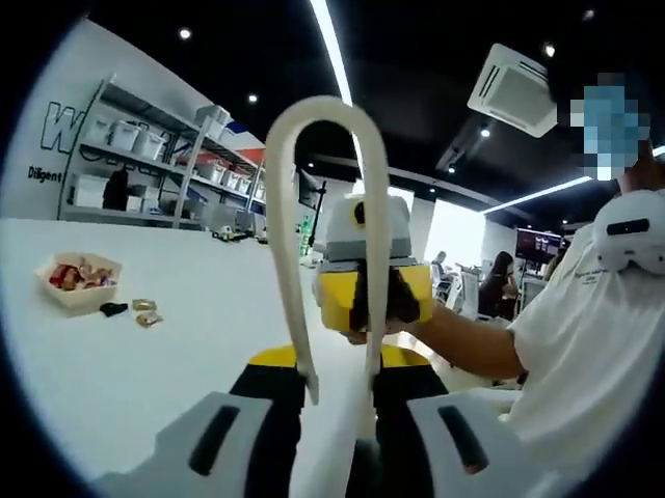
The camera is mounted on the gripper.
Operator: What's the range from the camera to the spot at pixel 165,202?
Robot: I'd say 219.8 centimetres.
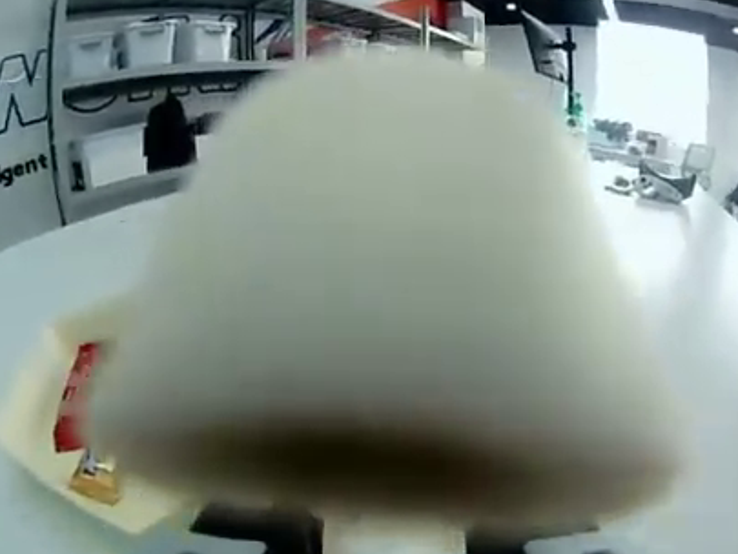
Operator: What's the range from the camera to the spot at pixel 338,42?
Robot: I'd say 243.7 centimetres.
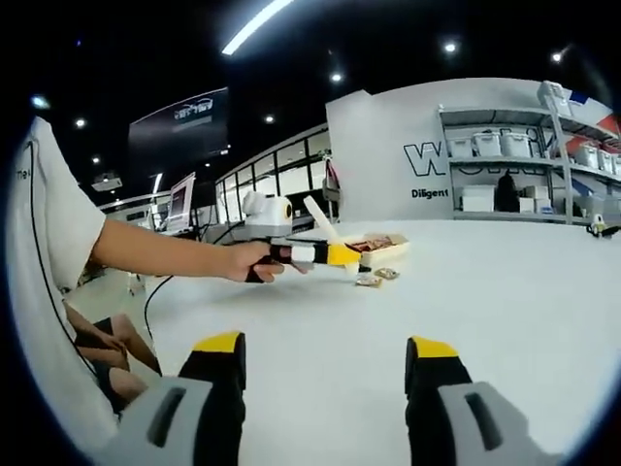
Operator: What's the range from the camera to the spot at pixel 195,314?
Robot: I'd say 26.5 centimetres.
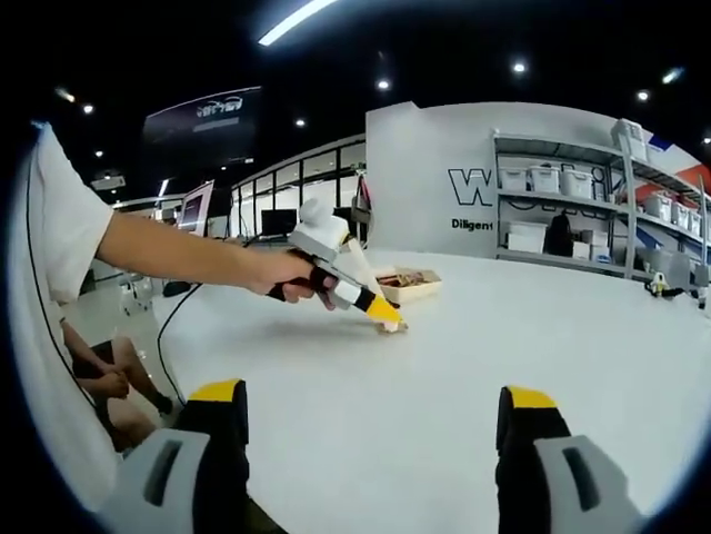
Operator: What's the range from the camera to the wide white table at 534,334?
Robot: I'd say 28.9 centimetres.
